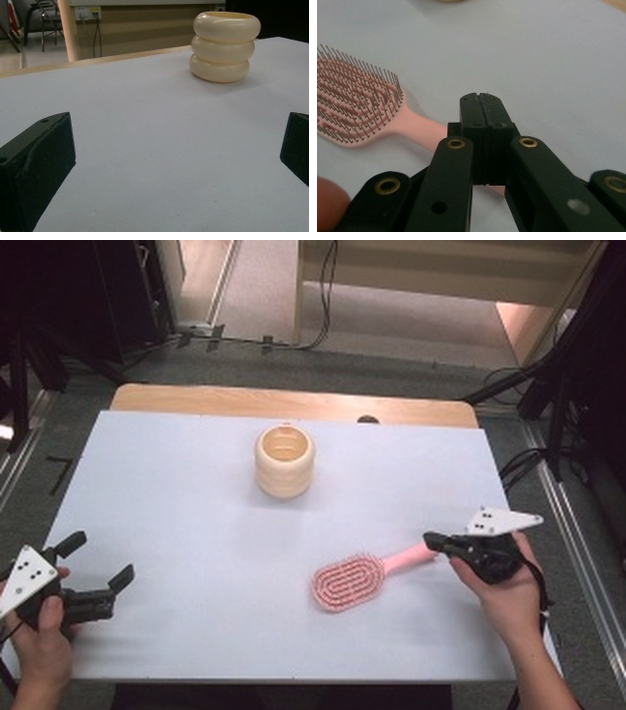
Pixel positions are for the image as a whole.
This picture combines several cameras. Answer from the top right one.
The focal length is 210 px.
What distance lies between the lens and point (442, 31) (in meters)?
0.255

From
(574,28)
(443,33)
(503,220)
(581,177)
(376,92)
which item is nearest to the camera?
(503,220)

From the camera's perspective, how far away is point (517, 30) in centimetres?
26.5

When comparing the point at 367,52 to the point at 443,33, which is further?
the point at 443,33

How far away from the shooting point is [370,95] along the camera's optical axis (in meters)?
0.188

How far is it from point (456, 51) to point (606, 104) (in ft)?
0.535

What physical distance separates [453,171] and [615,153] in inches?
6.88

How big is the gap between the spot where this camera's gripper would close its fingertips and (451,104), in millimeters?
89

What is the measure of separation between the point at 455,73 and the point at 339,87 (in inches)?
4.39

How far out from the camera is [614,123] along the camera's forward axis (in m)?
0.198

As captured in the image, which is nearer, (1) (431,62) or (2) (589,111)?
(2) (589,111)

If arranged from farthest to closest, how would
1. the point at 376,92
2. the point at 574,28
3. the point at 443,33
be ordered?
1. the point at 574,28
2. the point at 443,33
3. the point at 376,92

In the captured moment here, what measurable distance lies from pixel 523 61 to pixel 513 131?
0.552 ft

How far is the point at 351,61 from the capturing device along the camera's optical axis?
21.9cm

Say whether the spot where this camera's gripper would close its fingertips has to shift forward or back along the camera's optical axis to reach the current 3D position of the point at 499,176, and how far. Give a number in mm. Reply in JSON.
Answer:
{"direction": "back", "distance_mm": 25}

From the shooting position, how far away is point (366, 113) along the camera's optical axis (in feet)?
0.585

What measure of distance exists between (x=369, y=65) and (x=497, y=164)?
192 millimetres

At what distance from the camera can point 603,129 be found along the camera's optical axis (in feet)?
0.633

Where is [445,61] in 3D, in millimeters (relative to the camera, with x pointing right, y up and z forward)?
(-28, 59, 228)

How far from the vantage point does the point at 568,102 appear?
0.208 m

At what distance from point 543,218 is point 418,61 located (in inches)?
8.08

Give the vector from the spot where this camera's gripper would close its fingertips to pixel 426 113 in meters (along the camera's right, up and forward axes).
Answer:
(-0.046, 0.009, 0.078)

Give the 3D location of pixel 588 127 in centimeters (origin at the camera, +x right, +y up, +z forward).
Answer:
(10.6, -1.1, 19.3)

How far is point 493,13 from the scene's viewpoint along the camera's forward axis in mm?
281

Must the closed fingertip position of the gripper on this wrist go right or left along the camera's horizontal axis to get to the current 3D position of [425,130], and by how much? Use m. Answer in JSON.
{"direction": "left", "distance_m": 0.042}

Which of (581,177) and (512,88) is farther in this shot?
(512,88)

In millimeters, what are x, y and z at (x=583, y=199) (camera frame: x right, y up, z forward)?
(27, -20, 52)
